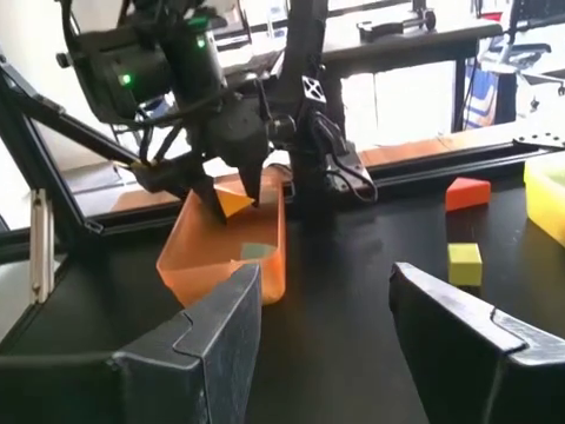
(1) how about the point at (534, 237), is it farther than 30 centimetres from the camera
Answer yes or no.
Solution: yes
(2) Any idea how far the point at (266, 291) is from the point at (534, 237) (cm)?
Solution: roughly 30.4 centimetres
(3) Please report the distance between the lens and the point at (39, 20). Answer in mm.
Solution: Depth: 2599 millimetres.
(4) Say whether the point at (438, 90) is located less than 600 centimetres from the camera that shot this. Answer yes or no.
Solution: yes
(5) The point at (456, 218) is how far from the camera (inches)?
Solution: It's 18.7 inches away.
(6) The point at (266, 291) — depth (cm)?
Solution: It's about 39.4 centimetres away.
